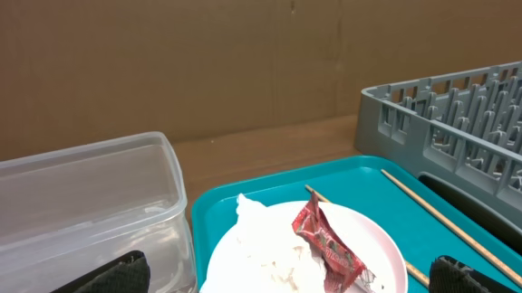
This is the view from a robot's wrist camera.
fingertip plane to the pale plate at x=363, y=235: 7.1 inches.
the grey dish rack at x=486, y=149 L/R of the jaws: Right.
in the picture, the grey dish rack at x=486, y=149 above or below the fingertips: Above.
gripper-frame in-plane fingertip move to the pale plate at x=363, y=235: Right: 3.1 inches / down: 5.4 inches.
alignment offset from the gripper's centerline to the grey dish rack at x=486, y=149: Right: 8.3 inches / down: 2.0 inches.
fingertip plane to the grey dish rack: 8.6 inches.
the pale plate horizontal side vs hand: Right.
